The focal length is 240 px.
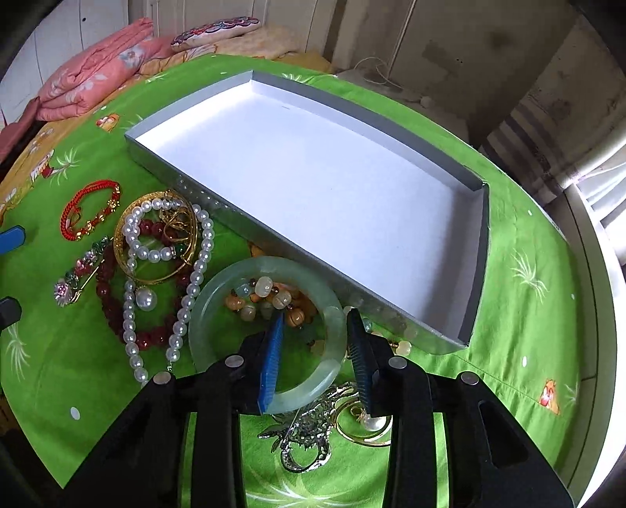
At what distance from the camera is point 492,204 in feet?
0.737

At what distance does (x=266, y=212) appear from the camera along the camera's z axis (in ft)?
0.526

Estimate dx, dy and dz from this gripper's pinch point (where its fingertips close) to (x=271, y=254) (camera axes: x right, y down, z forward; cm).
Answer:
(-2.7, -3.9, 1.4)

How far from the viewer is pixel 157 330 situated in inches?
4.27

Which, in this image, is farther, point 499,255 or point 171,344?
point 499,255

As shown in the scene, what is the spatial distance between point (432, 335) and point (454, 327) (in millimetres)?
27

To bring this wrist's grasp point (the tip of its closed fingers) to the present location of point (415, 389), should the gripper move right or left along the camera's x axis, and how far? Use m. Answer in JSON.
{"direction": "right", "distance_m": 0.030}

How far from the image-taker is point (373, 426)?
4.08 inches

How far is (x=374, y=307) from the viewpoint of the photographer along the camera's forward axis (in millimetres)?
124

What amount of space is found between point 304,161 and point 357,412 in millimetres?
186

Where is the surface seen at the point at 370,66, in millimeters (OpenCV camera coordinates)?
(216, -742, 696)

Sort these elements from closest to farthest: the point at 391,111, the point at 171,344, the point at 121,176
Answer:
the point at 171,344 < the point at 121,176 < the point at 391,111

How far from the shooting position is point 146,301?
4.42 inches

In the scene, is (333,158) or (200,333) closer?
(200,333)

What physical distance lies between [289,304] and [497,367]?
6.59 inches

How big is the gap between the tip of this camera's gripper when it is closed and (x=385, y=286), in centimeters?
5.3

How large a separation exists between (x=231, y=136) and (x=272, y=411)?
215 mm

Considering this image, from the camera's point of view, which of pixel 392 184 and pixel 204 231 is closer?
pixel 204 231

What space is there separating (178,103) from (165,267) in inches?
6.59

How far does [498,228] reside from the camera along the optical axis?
0.675 feet

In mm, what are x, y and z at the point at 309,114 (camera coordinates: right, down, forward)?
(-6, -156, 229)

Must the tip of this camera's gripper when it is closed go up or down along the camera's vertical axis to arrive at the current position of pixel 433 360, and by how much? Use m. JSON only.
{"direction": "down", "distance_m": 0.030}

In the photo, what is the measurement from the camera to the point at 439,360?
0.134m

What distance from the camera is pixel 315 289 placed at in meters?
0.120

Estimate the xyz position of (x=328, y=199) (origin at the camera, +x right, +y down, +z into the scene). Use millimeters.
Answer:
(10, -43, 175)

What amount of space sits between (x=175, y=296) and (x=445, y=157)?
25.2 cm

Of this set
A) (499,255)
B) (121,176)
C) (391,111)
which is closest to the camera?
(121,176)
